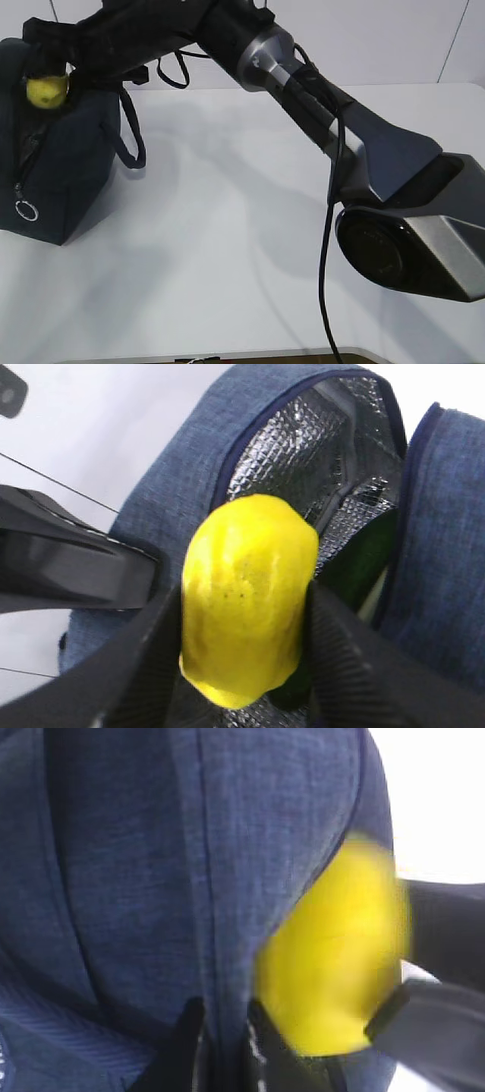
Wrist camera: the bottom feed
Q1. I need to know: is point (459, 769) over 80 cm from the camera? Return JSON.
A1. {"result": false}

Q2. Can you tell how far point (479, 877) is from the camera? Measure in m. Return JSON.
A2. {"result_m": 0.521}

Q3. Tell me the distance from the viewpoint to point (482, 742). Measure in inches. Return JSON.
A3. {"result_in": 20.2}

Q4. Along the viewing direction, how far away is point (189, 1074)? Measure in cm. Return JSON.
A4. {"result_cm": 8.4}

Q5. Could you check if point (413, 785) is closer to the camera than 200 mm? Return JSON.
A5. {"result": false}

